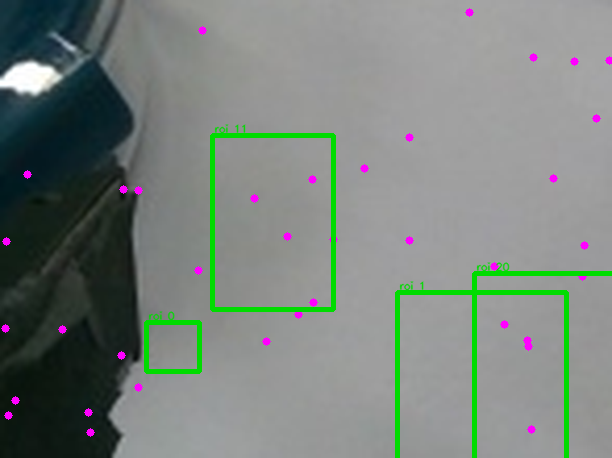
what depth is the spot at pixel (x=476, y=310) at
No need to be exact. 186 mm.
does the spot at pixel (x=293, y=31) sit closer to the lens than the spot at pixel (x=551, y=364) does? No.
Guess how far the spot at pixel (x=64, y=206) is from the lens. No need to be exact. 91 mm.
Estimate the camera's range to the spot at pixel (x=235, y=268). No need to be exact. 199 mm.
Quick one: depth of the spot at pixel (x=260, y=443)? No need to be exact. 181 mm.
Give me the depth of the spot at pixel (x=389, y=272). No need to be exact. 192 mm.
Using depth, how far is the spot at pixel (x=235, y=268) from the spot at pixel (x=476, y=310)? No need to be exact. 53 mm.
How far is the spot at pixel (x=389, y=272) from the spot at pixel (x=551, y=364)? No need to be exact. 38 mm.
